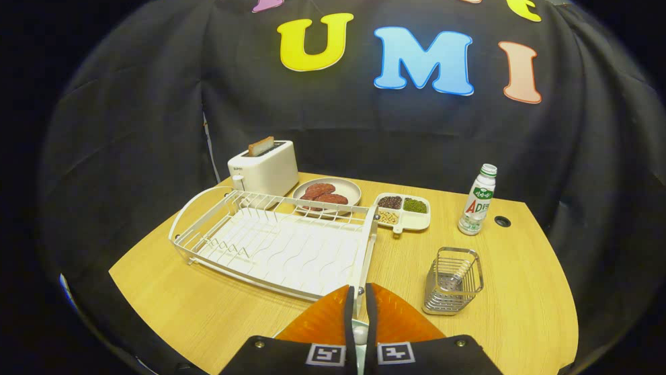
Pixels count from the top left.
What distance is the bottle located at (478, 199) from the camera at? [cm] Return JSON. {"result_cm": 41.7}
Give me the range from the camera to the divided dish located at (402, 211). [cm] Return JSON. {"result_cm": 55.8}
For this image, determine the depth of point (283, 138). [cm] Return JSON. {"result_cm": 88.4}
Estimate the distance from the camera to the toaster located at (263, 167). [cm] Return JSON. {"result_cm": 56.1}
